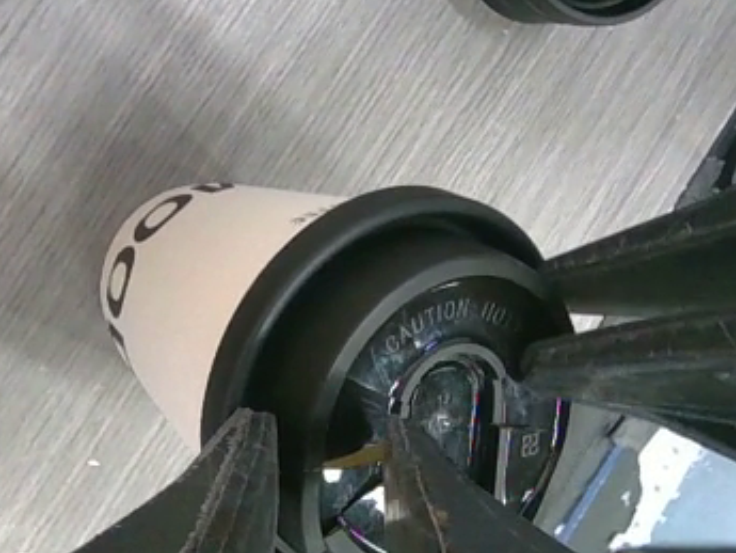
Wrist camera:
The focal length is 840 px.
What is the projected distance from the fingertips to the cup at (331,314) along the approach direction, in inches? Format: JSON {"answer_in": 0.6}
